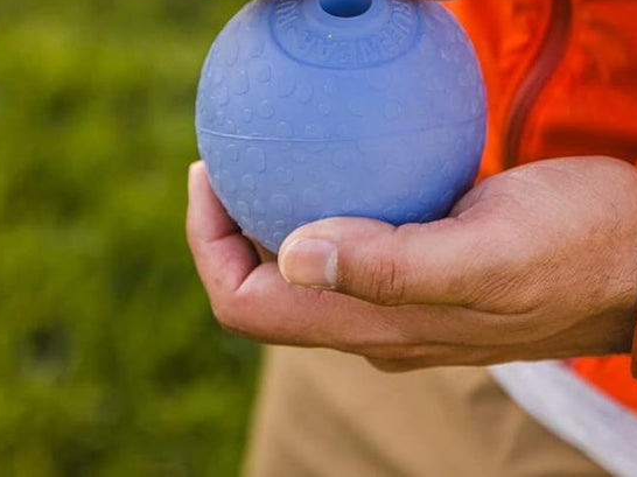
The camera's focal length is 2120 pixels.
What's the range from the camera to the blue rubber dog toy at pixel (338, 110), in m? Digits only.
0.725
